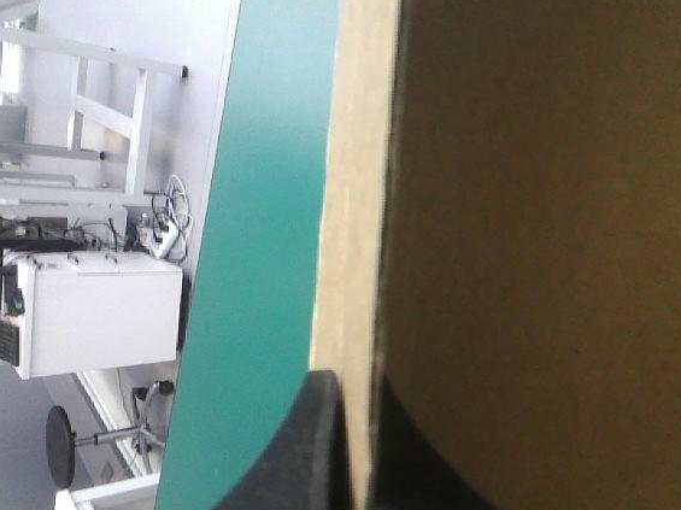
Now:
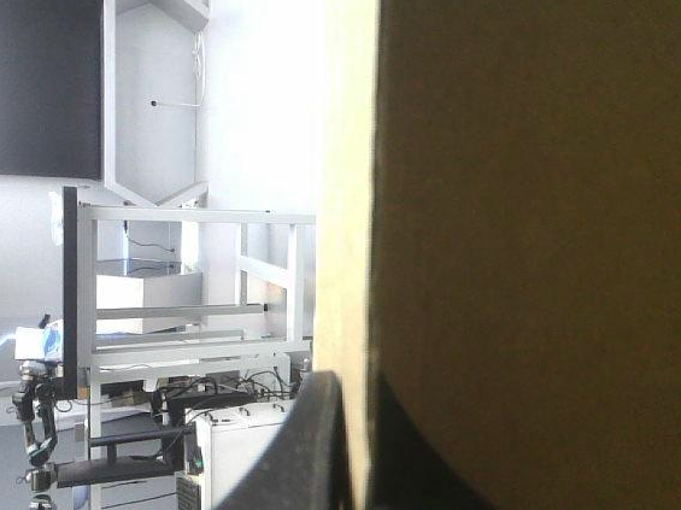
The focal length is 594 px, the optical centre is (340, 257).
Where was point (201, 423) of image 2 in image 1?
[23, 266]
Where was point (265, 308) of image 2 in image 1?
[102, 156]
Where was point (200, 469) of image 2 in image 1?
[20, 311]
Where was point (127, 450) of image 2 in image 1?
out of view
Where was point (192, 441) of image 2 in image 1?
[11, 283]
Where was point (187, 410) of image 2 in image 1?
[6, 251]
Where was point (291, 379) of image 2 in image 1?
[126, 232]
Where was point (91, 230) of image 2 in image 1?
out of view
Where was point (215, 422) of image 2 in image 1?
[39, 266]
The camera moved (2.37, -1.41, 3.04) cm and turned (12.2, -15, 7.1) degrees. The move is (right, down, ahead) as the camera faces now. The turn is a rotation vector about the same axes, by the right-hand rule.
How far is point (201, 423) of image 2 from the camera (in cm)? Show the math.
In image 1: (23, 266)
Lens distortion: small
Without the rotation = (23, 266) rotated by (-12.2, 15, -7.1) degrees = (206, 416)
Disparity in y = 416 − 423 = -7 px, too small to triangulate
Depth by eye ≈ 255.4 cm
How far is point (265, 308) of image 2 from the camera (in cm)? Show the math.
In image 1: (102, 156)
Lens distortion: small
Without the rotation = (102, 156) rotated by (-12.2, 15, -7.1) degrees = (268, 305)
Disparity in x = 268 − 265 = 3 px, too small to triangulate
Depth by eye ≈ 355.2 cm
